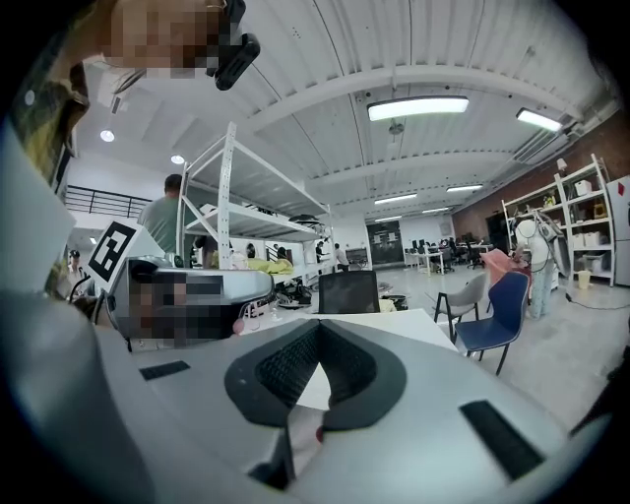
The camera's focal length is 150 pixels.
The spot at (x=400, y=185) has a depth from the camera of 384 centimetres.
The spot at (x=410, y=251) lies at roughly 487 centimetres from the camera.
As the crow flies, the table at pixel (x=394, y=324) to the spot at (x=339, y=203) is 484 centimetres.
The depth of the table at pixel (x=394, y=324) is 64 centimetres.
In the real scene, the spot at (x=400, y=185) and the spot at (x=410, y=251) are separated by 242 centimetres, point to point.
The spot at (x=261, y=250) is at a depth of 449 centimetres.
